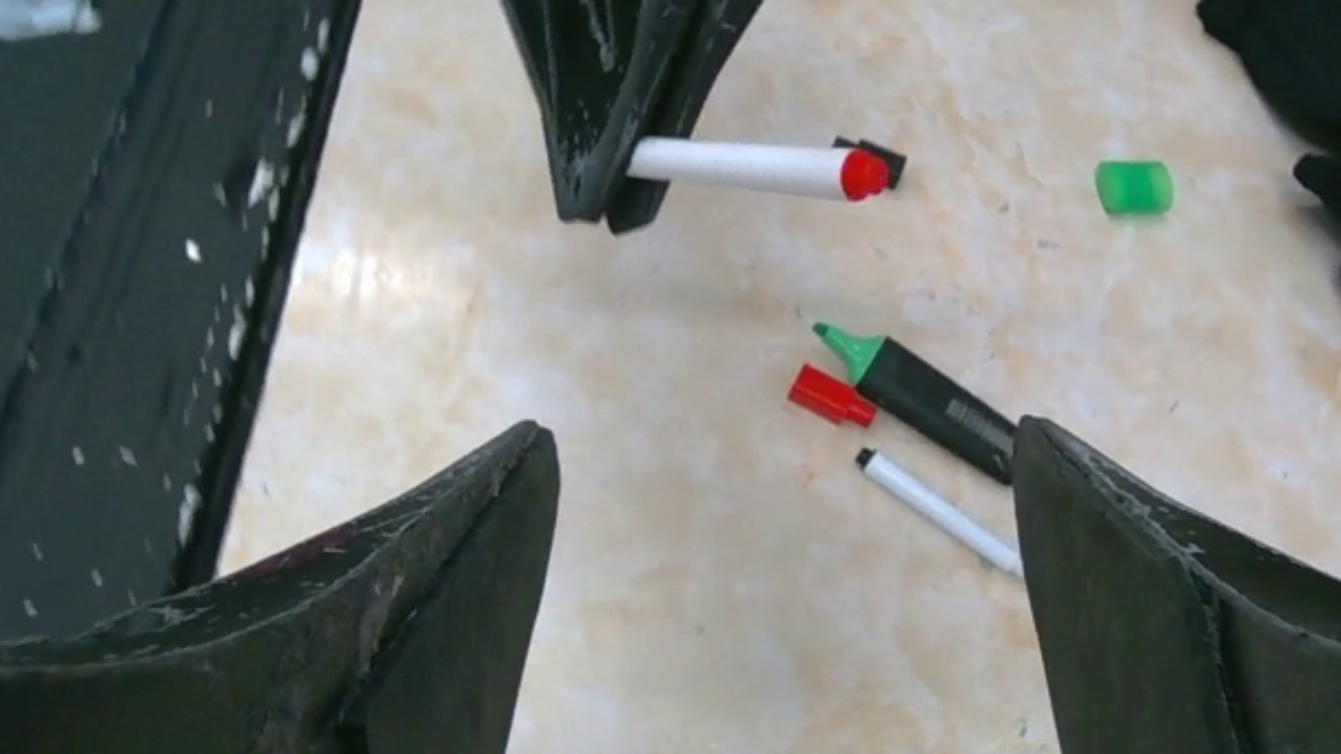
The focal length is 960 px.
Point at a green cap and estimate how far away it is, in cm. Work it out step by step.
Pixel: (1133, 180)
Edge pixels: (1098, 188), (1173, 188)
Apparent size = 1173 - 1098 = 75 px
True size ≈ 3.7 cm
Depth = focal length * true size / apparent size = 960 * 3.7 / 75 = 47.4 cm
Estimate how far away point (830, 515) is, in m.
0.359
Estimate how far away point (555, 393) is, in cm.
35.6
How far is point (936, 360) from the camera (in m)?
0.400
